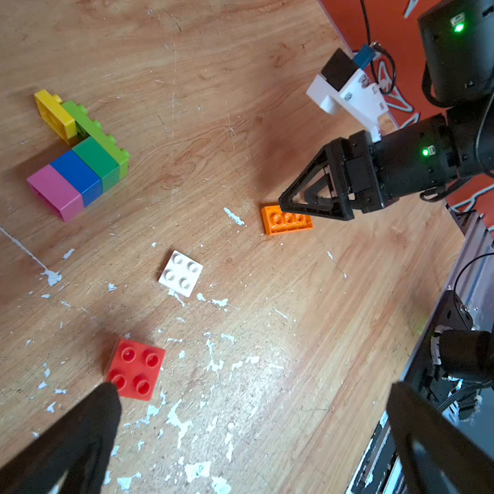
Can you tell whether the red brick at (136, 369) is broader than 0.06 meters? No.
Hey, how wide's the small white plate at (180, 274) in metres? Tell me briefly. I'd estimate 0.032 meters.
